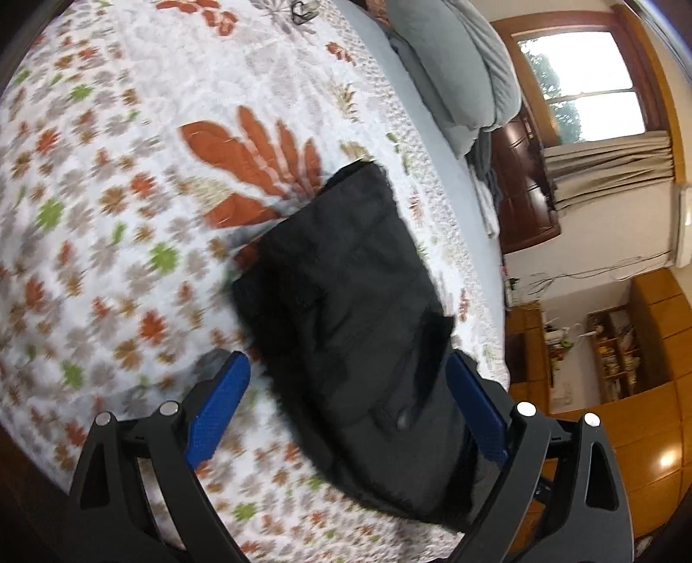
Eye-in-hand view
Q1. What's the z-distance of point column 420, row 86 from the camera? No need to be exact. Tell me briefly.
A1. Point column 420, row 86 is at a depth of 32in.

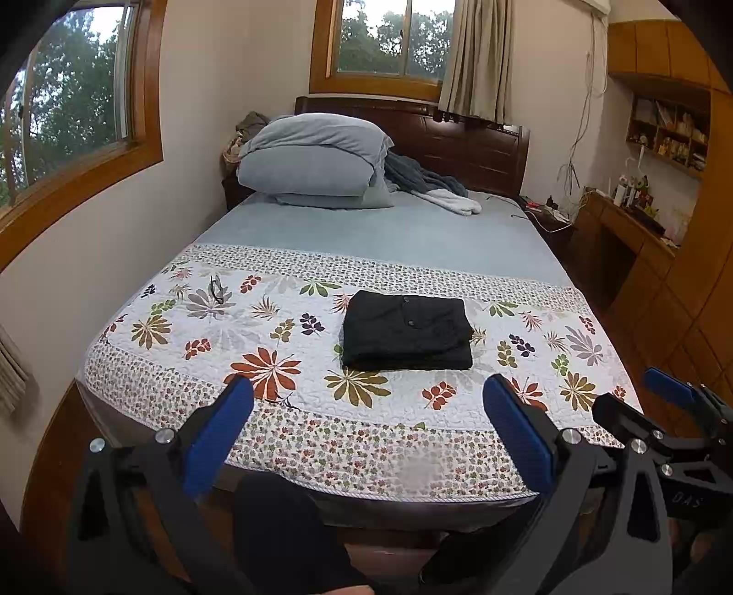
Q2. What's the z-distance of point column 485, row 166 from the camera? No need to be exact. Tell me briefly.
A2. Point column 485, row 166 is at a depth of 73in.

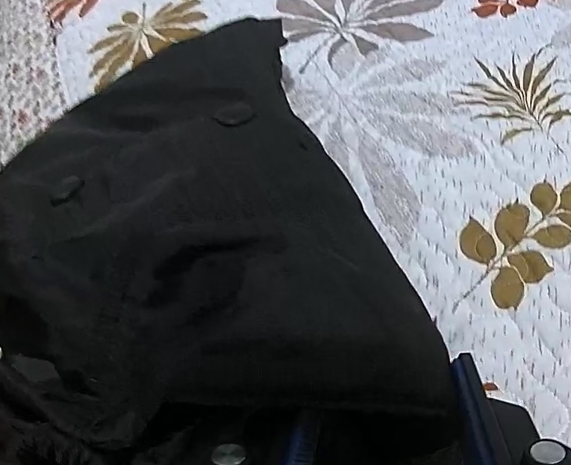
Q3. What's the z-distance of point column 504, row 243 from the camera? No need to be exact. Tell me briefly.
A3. Point column 504, row 243 is at a depth of 9in.

